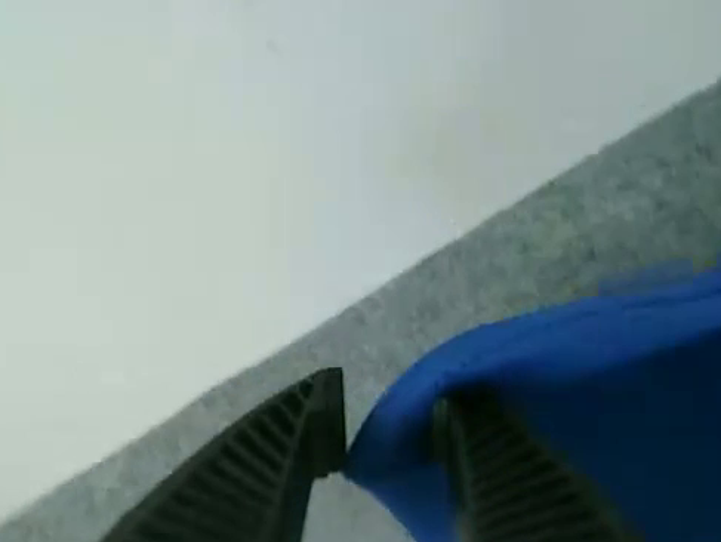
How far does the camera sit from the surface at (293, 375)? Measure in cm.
About 34.2 cm
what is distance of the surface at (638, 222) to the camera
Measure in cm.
About 28.6 cm
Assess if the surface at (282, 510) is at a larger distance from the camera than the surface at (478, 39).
No
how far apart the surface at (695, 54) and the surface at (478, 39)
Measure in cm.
About 10.5 cm
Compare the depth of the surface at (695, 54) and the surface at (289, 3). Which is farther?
The surface at (695, 54)
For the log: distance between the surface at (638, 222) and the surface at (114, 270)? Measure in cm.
About 22.9 cm
